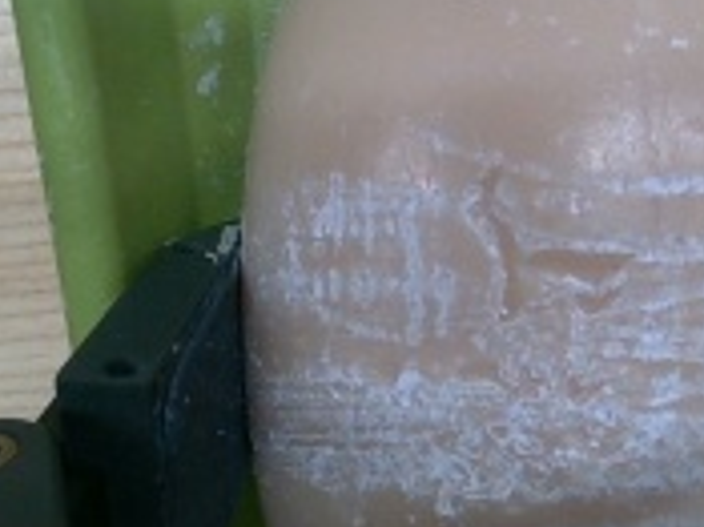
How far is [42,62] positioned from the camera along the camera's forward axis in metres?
0.09

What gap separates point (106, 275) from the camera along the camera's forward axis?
8.2 centimetres

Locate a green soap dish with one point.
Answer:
(118, 54)

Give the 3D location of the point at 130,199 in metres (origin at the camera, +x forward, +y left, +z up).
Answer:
(0.085, 0.021, 0.006)

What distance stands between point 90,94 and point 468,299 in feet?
0.14

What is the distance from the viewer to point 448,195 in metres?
0.07

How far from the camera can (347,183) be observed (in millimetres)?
72

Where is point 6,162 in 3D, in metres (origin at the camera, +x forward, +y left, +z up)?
(0.125, 0.047, 0.014)

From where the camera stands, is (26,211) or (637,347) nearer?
(637,347)

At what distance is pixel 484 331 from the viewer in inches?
2.79

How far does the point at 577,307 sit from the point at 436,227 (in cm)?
1.3

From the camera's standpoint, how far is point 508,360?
0.232 feet

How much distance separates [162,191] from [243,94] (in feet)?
0.05

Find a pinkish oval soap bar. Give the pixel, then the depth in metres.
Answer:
(529, 291), 0.070 metres

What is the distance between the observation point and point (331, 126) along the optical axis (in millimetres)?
73

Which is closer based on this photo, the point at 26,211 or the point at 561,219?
the point at 561,219

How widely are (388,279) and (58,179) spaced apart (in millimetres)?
38

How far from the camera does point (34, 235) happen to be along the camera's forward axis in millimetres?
127
